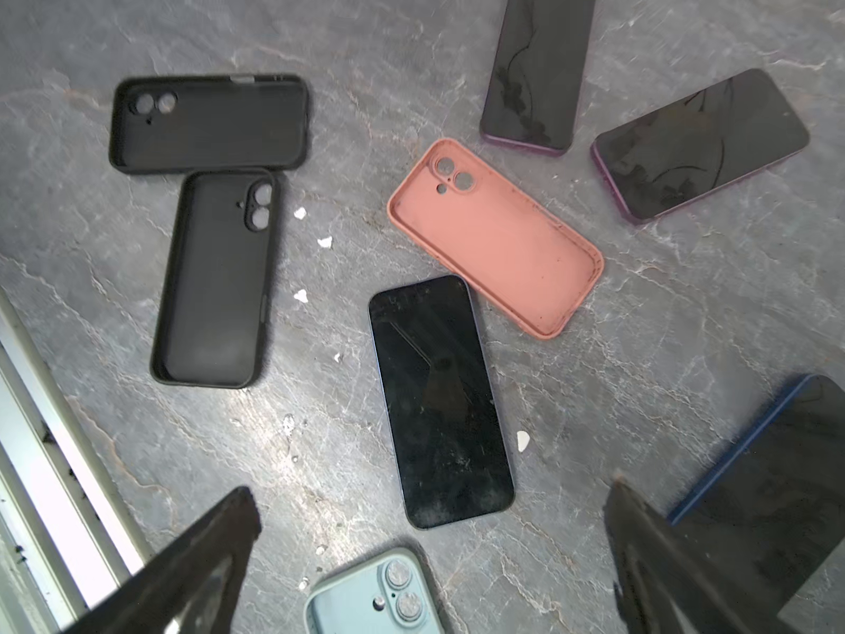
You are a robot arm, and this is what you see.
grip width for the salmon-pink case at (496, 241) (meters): 0.077
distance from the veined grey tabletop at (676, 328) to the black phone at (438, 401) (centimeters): 17.1
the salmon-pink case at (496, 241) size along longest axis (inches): 6.1
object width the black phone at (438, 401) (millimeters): 70
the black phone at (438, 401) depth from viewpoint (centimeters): 23.6
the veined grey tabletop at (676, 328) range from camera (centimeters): 24.9
